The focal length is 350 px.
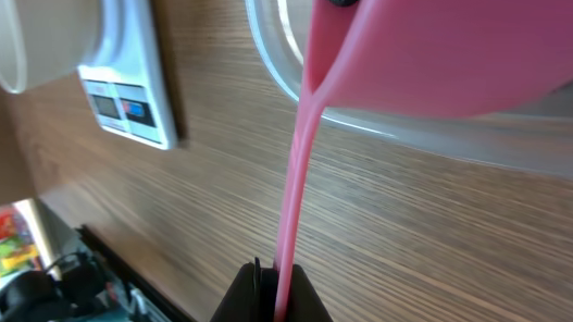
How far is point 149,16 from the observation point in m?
0.275

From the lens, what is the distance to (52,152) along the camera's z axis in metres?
0.680

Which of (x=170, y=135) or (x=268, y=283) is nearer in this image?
(x=268, y=283)

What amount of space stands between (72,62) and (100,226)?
16.71 inches

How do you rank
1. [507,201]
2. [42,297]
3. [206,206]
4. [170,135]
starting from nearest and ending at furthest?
1. [507,201]
2. [170,135]
3. [206,206]
4. [42,297]

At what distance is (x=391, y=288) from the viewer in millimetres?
215

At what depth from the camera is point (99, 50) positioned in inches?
11.24

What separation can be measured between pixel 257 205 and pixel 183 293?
9.46 inches

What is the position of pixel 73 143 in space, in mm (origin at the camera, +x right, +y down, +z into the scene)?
(-349, -29, 561)

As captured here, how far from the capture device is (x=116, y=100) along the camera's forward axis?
34.4cm

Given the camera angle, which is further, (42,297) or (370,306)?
(42,297)

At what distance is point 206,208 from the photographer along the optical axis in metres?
0.334

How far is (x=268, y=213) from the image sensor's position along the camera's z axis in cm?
27.2

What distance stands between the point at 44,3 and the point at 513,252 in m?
0.301

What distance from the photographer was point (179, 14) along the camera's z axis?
263 millimetres

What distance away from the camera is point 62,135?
59.2cm

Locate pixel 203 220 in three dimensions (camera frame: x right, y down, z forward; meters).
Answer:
(-0.081, 0.058, 0.345)

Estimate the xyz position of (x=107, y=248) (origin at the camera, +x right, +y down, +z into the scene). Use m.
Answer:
(-0.326, 0.159, 0.628)

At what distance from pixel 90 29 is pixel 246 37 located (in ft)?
0.428

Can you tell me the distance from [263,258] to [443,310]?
144 millimetres

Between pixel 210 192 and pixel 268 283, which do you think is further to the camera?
pixel 210 192

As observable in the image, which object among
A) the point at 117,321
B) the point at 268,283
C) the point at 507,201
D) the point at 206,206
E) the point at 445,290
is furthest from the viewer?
the point at 117,321

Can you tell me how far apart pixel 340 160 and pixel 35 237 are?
2.379 meters
